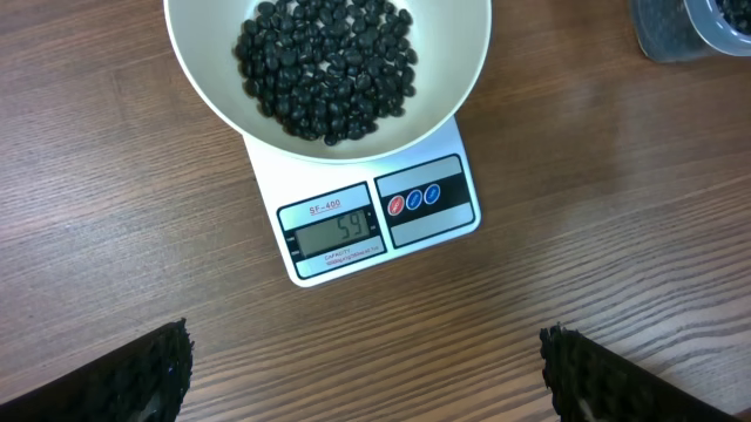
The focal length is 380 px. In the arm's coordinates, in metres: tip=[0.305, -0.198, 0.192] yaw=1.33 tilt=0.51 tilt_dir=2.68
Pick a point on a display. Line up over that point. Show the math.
Display: pixel (322, 236)
Going straight down, the gripper lands at: (345, 266)
Offset right in the picture ≈ -0.018 m
Offset up in the picture ≈ 0.022 m
Picture right, in the arm's axes = (cos(yaw), sin(yaw)) = (cos(1.33), sin(1.33)) = (0.238, 0.971)
Picture up, in the arm's axes = (-sin(yaw), cos(yaw)) = (-0.971, 0.238)
Move = offset right * picture right + offset up * picture up = -0.018 * (0.238, 0.971) + 0.022 * (-0.971, 0.238) = (-0.026, -0.012) m
New position = tip + move = (0.305, -0.198) + (-0.026, -0.012) = (0.279, -0.210) m
Length of the move = sqrt((-0.026)^2 + (-0.012)^2) = 0.029 m
Lined up already (within 0.02 m)? 0.029 >= 0.02, so no
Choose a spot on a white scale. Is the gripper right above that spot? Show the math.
White scale: pixel (360, 212)
Going straight down, the gripper lands at: (345, 266)
Offset right in the picture ≈ 0.010 m
Offset up in the picture ≈ 0.039 m
Picture right, in the arm's axes = (cos(yaw), sin(yaw)) = (cos(1.33), sin(1.33)) = (0.238, 0.971)
Picture up, in the arm's axes = (-sin(yaw), cos(yaw)) = (-0.971, 0.238)
Move = offset right * picture right + offset up * picture up = 0.010 * (0.238, 0.971) + 0.039 * (-0.971, 0.238) = (-0.035, 0.019) m
New position = tip + move = (0.305, -0.198) + (-0.035, 0.019) = (0.270, -0.179) m
Length of the move = sqrt((-0.035)^2 + 0.019^2) = 0.040 m
Lined up (within 0.02 m)? 0.040 >= 0.02, so no
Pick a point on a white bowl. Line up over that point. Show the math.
White bowl: pixel (450, 34)
Going straight down, the gripper lands at: (345, 266)
Offset right in the picture ≈ 0.061 m
Offset up in the picture ≈ 0.151 m
Picture right, in the arm's axes = (cos(yaw), sin(yaw)) = (cos(1.33), sin(1.33)) = (0.238, 0.971)
Picture up, in the arm's axes = (-sin(yaw), cos(yaw)) = (-0.971, 0.238)
Move = offset right * picture right + offset up * picture up = 0.061 * (0.238, 0.971) + 0.151 * (-0.971, 0.238) = (-0.132, 0.095) m
New position = tip + move = (0.305, -0.198) + (-0.132, 0.095) = (0.173, -0.103) m
Length of the move = sqrt((-0.132)^2 + 0.095^2) = 0.163 m
Lined up already (within 0.02 m)? 0.163 >= 0.02, so no
